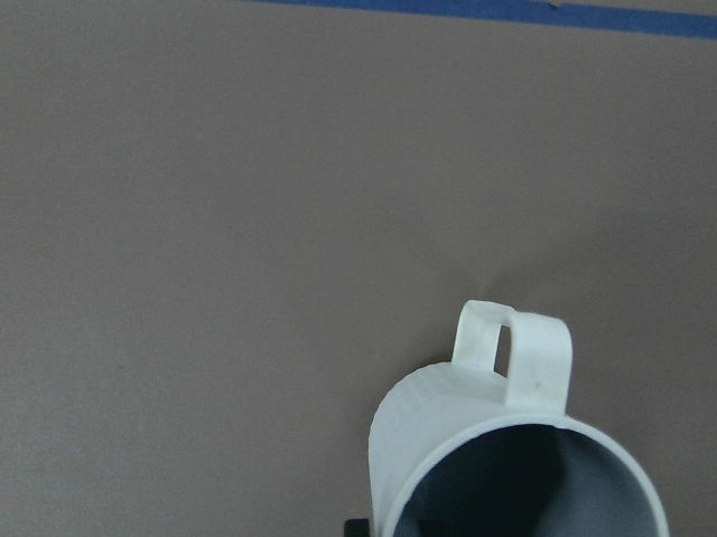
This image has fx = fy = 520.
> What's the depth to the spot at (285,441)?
0.245 m
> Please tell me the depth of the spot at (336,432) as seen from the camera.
0.243 m
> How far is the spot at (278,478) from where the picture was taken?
0.247 m
